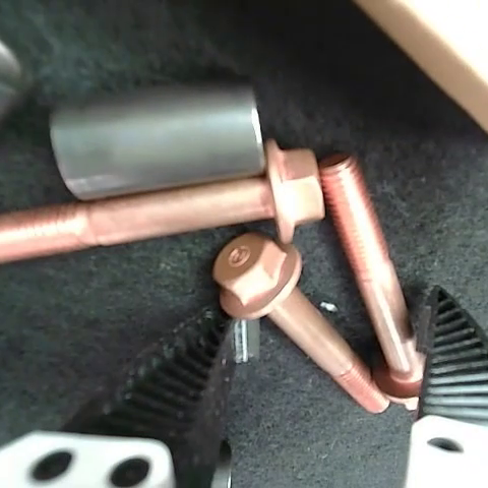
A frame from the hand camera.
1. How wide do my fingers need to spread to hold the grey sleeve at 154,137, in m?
0.020
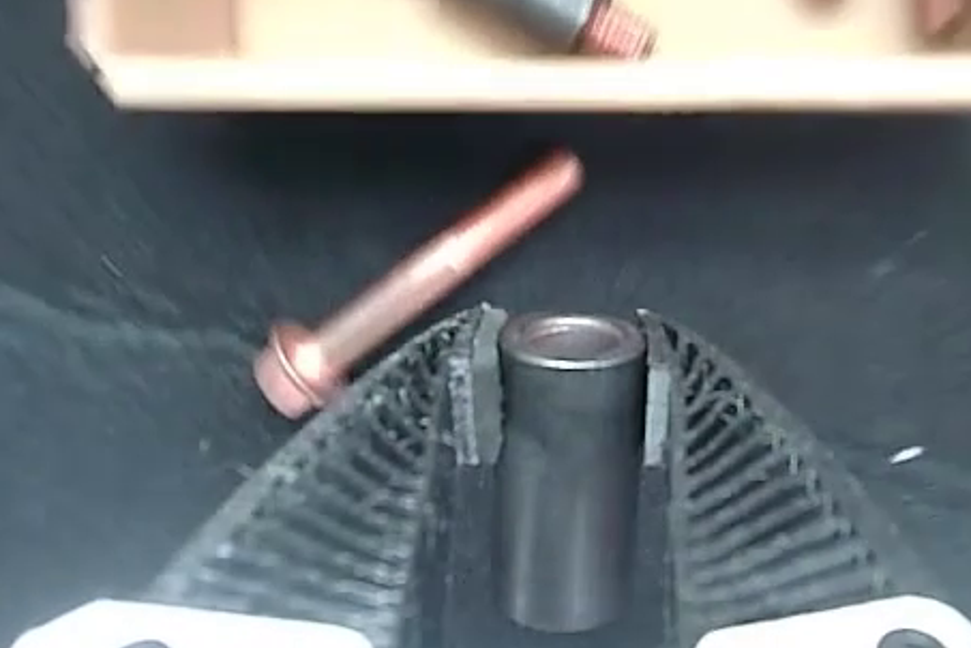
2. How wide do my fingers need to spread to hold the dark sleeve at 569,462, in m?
0.018
